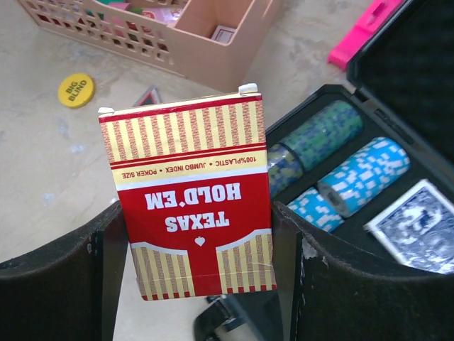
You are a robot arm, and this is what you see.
The yellow Big Blind button has a width of 0.049 meters.
From the camera's viewpoint, the closer of the yellow Big Blind button and the peach organizer is the peach organizer.
